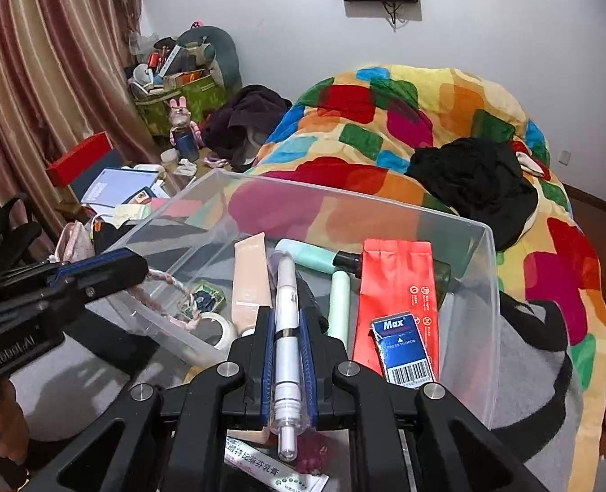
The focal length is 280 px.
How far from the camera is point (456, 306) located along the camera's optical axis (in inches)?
7.88

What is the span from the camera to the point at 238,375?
7.4cm

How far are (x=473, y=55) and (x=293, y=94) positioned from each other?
1149mm

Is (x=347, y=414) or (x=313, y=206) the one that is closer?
(x=347, y=414)

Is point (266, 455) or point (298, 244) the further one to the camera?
point (298, 244)

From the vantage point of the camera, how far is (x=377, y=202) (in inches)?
8.08

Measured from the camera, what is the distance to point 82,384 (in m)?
0.16

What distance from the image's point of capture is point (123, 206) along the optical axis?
0.67 meters

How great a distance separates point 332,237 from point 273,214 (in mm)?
60

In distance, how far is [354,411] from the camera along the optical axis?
0.220 feet

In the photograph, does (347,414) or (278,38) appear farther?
(278,38)

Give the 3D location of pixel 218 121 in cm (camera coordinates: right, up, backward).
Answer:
(-28.8, 43.6, -86.8)

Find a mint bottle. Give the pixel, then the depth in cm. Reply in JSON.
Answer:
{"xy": [311, 255], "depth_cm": 24.4}

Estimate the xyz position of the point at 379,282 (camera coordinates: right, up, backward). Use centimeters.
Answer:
(5.2, -2.5, -18.2)

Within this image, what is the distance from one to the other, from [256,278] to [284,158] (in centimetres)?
41.3

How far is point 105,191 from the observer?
71.5 cm

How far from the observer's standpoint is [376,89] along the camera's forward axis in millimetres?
659

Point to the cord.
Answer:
(172,284)

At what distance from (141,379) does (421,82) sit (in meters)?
0.85

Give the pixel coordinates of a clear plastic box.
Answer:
(490,309)

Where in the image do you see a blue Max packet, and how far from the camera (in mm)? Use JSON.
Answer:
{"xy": [405, 345], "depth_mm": 144}

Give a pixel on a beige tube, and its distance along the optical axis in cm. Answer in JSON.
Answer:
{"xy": [249, 282], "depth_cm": 22.7}

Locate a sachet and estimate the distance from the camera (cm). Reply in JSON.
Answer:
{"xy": [275, 470], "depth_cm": 11.5}
